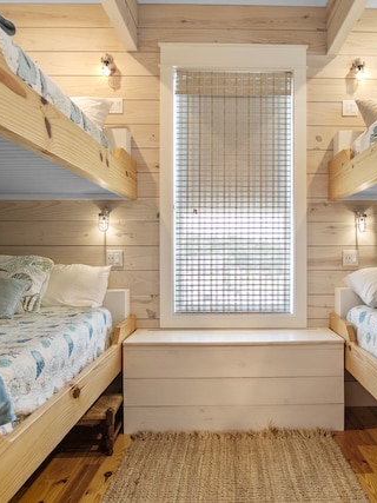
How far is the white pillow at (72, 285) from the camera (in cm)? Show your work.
Endpoints: (46, 285), (108, 287)
Actual size ≈ 34.7 cm
Apparent size = √((108 − 46)² + (287 − 285)²) = 62 px
Focal length ≈ 390 px
Distance from the camera = focal length × actual size ÷ apparent size = 390 × 34.7 ÷ 62 = 218.3 cm
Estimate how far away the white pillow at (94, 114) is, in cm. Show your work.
Endpoints: (72, 102), (112, 102)
Actual size ≈ 22.6 cm
Apparent size = 112 − 72 = 40 px
Distance from the camera = focal length × actual size ÷ apparent size = 390 × 22.6 ÷ 40 = 220.3 cm
